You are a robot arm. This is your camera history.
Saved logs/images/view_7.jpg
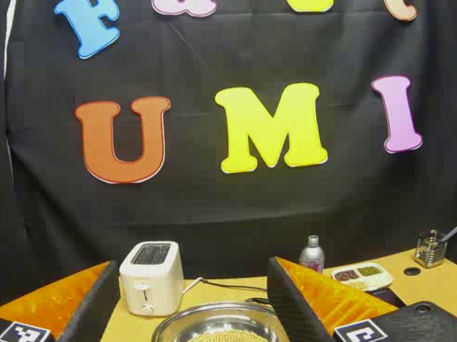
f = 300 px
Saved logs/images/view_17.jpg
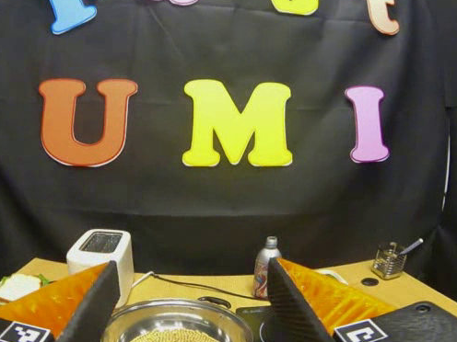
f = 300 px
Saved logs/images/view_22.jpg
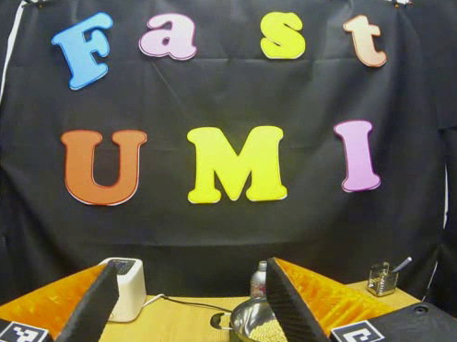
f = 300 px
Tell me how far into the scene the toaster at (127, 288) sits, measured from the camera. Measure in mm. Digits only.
643
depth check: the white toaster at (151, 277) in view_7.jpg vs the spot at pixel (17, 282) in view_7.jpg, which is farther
spot at pixel (17, 282) in view_7.jpg
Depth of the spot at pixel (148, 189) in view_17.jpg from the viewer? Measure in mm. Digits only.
860
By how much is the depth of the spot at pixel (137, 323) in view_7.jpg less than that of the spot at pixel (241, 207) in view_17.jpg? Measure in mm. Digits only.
327
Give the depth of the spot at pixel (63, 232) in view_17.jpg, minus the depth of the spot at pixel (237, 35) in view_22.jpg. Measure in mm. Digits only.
-272
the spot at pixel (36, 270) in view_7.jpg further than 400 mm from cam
yes
